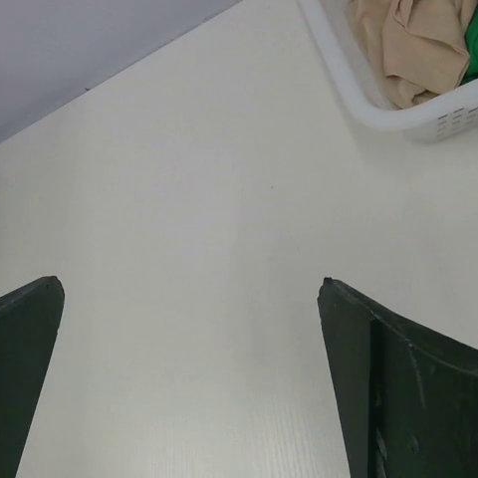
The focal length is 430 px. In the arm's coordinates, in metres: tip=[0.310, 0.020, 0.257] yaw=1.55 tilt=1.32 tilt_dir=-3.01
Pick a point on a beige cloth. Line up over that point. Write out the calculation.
Beige cloth: at (406, 30)
Where the gripper would land: (350, 359)
Gap right in the image ≈ 0.094 m
Gap up in the image ≈ 0.251 m
Image right, in the arm's axes = (cos(yaw), sin(yaw)) = (cos(1.55), sin(1.55)) = (0.021, 1.000)
Image up, in the arm's axes = (-sin(yaw), cos(yaw)) = (-1.000, 0.021)
Move = gap right * image right + gap up * image up = 0.094 * (0.021, 1.000) + 0.251 * (-1.000, 0.021) = (-0.249, 0.099) m
Goal = tip + move = (0.310, 0.020) + (-0.249, 0.099) = (0.061, 0.119) m
Distance to move = sqrt((-0.249)^2 + 0.099^2) = 0.268 m
Lined up before moving (within 0.02 m)? 0.268 >= 0.02, so no
